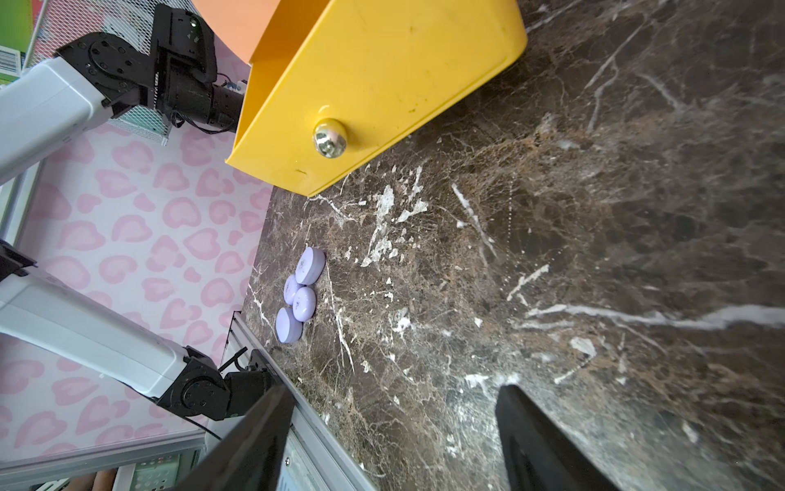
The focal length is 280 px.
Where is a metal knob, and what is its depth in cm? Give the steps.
Position in the image: (328, 131)
Edges: (313, 138), (346, 138)
Apparent size = 346 - 313 = 33 px
Actual size ≈ 2.1 cm
Depth = focal length · actual size / apparent size = 280 · 2.1 / 33 = 17.8 cm
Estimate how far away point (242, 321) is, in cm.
67.1
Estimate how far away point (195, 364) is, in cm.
38.8
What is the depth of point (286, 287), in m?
0.47
